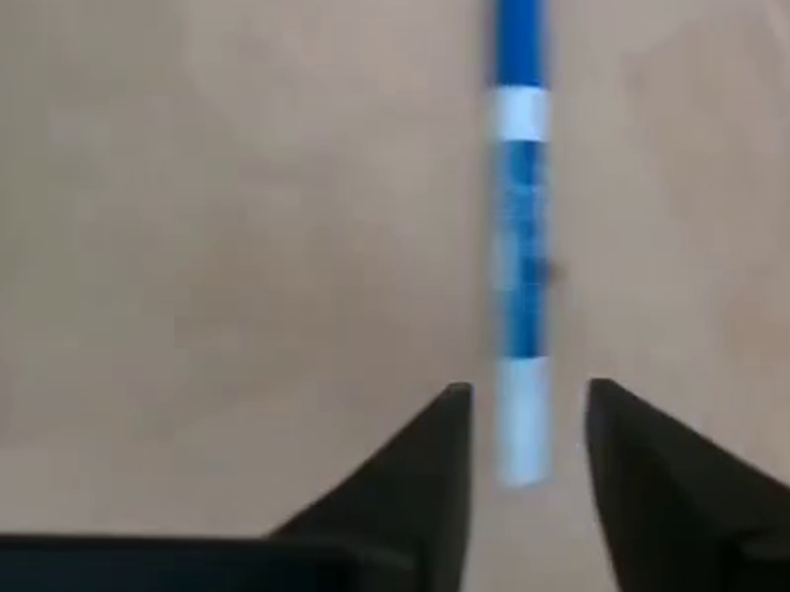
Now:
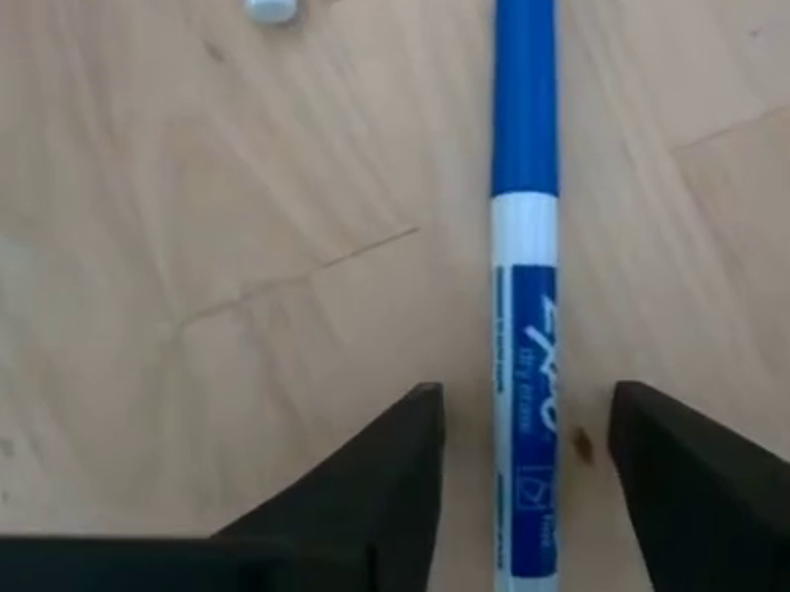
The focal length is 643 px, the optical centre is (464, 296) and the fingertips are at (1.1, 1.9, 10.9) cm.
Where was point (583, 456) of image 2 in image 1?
[565, 276]
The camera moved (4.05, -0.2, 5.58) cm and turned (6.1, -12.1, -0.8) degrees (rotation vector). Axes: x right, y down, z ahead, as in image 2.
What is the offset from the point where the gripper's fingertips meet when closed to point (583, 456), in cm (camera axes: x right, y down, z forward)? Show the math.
Same point in image 1: (565, 276)
Lens distortion: small
With the camera's turn undone = (565, 276) rotated by (-6.1, 12.1, 0.8) degrees = (712, 348)
Shift in x = 712 - 583 = 129 px
Pixels from centre = 712 - 464 = 248 px
Depth = (focal length * move right - pixels from centre * move ahead) / shift = (643 * 4.05 - 248 * 5.58) / 129 = (2604.15 - 1383.84) / 129 = 1220.31 / 129 = 9.5 cm
Right of the camera = (x - centre x) * depth / focal length = (583 - 464) * 9.5 / 643 = 1.8 cm
Down from the camera = (y - centre y) * depth / focal length = (456 - 296) * 9.5 / 643 = 2.4 cm
Offset = (right, down, depth) - fingertips = (1.8, 2.4, 9.5) - (1.1, 1.9, 10.9) = (0.7, 0.5, -1.4) cm
If I closed now, would that point be between the fingertips? yes
